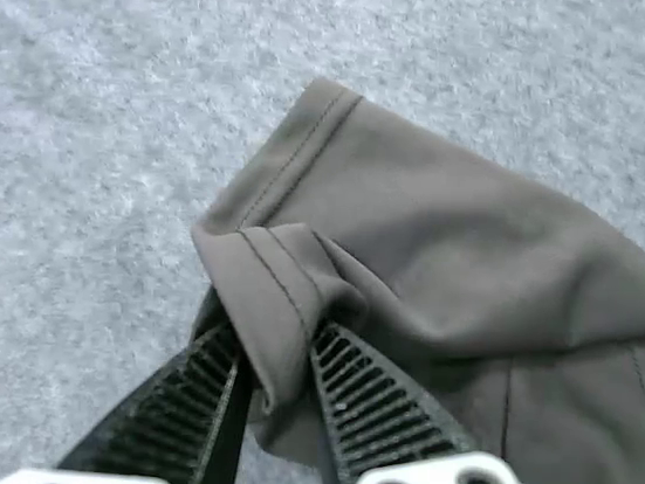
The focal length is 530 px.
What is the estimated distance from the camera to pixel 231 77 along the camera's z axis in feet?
0.681

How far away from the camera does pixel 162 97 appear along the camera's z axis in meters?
0.201

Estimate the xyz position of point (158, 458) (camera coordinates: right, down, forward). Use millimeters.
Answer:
(-26, 34, 83)

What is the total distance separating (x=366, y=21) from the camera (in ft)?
0.730

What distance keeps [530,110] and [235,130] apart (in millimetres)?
119

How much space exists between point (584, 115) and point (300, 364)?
0.171 meters

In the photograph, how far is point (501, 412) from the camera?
164mm

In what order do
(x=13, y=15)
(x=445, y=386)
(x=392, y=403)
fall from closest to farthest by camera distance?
(x=392, y=403) < (x=445, y=386) < (x=13, y=15)

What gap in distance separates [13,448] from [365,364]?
0.122 metres

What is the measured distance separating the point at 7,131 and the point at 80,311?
73 mm

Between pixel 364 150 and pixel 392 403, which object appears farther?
pixel 364 150

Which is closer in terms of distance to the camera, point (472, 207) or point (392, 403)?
point (392, 403)

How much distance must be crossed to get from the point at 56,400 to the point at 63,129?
0.096 meters

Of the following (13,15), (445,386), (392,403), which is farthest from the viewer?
(13,15)

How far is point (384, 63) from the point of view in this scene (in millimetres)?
218

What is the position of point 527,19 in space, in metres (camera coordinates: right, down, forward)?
(0.088, -0.096, 0.231)

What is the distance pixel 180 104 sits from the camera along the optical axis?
0.201 m

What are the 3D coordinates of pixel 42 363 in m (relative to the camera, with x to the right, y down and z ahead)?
(-0.090, 0.039, 0.170)

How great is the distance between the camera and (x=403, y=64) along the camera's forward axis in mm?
219

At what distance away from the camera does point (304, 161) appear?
183 mm

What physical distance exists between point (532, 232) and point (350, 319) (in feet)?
0.225

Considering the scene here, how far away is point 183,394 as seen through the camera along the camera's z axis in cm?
9.7

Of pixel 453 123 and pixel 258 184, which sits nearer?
pixel 258 184
